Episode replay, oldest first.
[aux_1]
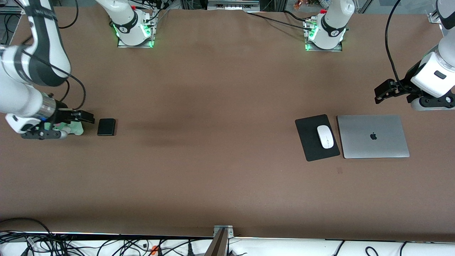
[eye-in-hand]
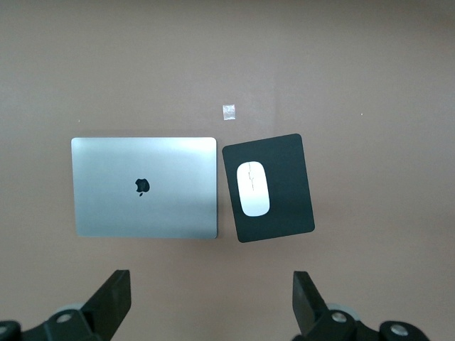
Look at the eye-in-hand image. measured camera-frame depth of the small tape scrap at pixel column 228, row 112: 553 millimetres.
